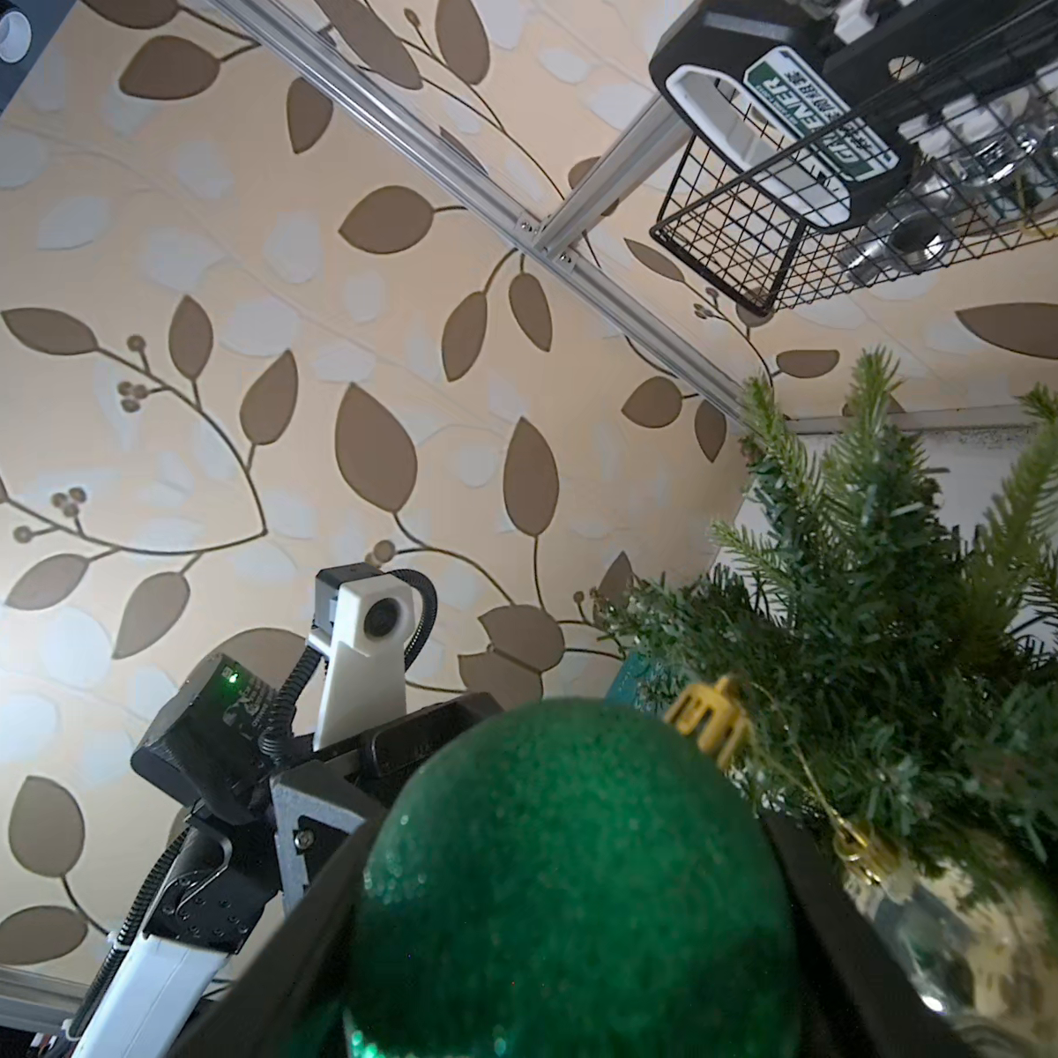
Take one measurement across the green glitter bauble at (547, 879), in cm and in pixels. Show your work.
Physical size ~ 5.6 cm
Edges: (364, 879), (782, 879)
Size in pixels = 782 - 364 = 418 px
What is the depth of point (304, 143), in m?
0.70
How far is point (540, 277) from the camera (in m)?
0.81
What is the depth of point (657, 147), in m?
0.50
